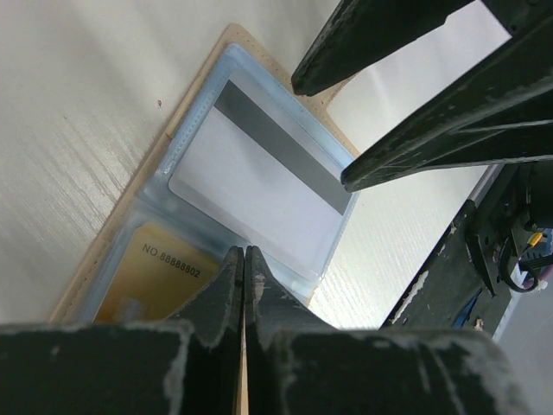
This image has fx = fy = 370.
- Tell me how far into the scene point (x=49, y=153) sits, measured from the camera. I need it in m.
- Around 0.111 meters
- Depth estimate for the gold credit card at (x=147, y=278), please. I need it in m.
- Around 0.124 meters
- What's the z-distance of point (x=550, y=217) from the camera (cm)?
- Around 31.1 centimeters
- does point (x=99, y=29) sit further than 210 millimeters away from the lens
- Nope
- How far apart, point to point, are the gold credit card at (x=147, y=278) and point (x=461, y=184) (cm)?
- Around 24.2 centimeters
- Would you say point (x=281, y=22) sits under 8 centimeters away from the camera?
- Nope
